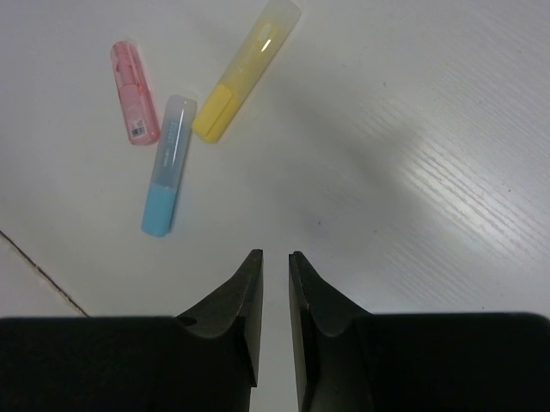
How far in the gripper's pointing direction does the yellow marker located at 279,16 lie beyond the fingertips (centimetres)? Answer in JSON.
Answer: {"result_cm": 17.7}
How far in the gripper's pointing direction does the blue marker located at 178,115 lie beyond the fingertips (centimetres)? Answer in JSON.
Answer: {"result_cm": 15.2}
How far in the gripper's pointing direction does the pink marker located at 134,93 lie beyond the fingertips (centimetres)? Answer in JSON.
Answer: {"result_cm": 17.1}
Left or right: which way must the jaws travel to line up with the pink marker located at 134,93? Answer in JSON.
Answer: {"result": "left"}
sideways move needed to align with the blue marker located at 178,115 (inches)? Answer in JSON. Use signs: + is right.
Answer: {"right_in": -3.1}
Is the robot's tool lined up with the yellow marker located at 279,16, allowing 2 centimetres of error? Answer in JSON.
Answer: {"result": false}
